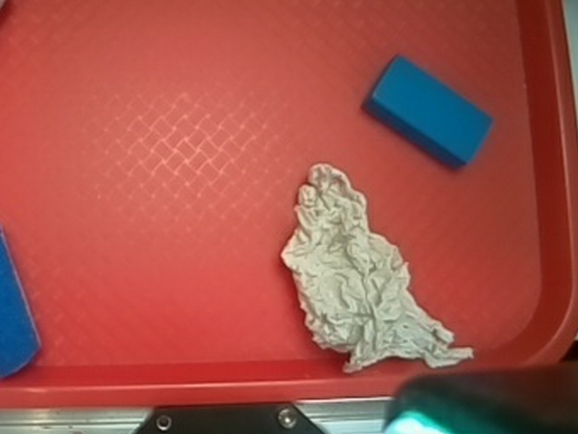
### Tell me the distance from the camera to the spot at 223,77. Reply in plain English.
Seen from the camera, the spot at 223,77 lies at a depth of 0.306 m.

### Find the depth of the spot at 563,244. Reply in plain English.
Judging by eye, the spot at 563,244 is 0.323 m from the camera.

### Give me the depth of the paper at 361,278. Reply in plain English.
The paper at 361,278 is at a depth of 0.288 m.

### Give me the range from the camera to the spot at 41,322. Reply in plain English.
The spot at 41,322 has a depth from the camera of 0.271 m.

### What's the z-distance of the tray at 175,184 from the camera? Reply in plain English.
The z-distance from the camera to the tray at 175,184 is 0.293 m.

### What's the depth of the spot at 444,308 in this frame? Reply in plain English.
The range from the camera to the spot at 444,308 is 0.312 m.

